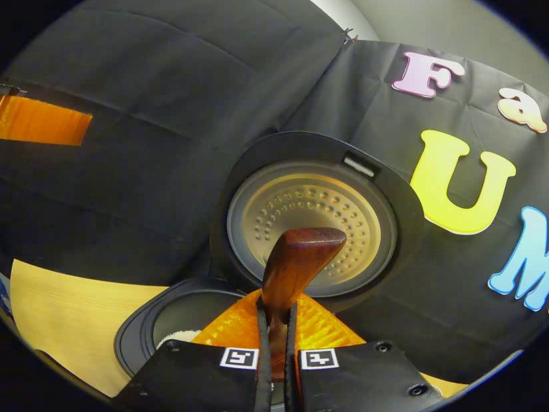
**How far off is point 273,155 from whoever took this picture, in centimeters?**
about 20.6 cm

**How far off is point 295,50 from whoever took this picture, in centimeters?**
about 69.0 cm

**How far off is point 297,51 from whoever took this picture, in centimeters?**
about 70.0 cm

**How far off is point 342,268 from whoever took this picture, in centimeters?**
about 24.8 cm

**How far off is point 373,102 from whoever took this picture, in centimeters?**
about 66.8 cm

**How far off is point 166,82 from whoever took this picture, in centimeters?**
about 51.5 cm

